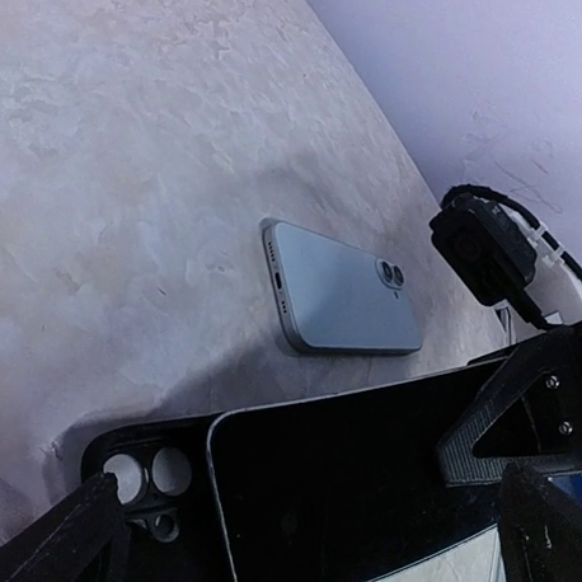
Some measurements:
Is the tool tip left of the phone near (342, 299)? yes
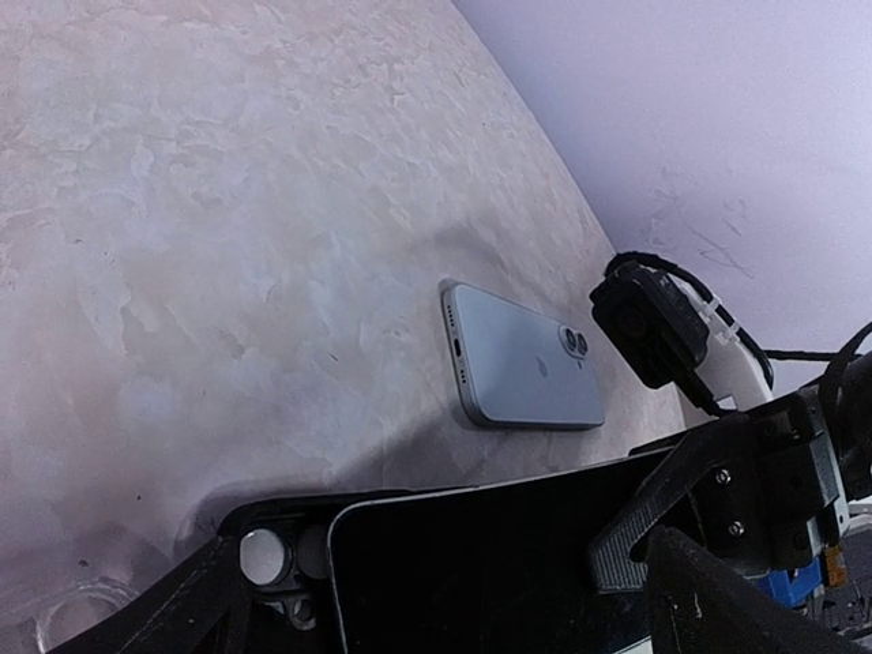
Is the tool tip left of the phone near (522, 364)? yes
